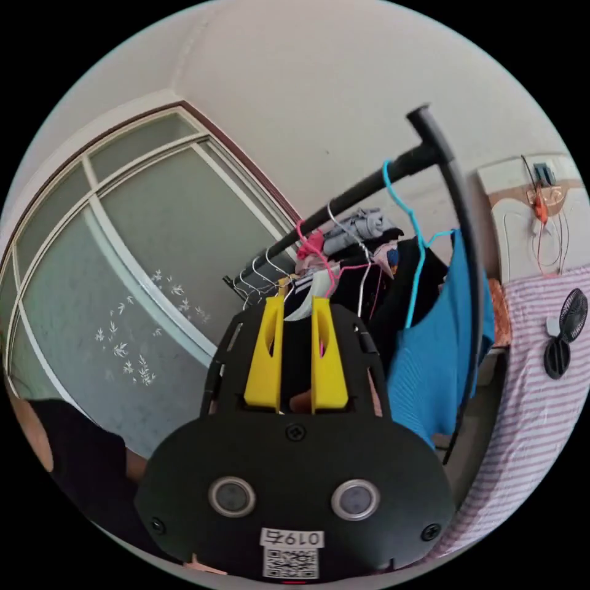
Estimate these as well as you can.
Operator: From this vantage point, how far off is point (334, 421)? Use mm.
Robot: Roughly 47 millimeters
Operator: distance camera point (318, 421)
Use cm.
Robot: Roughly 4.7 centimeters
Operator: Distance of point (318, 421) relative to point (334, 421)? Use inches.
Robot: Roughly 0.2 inches
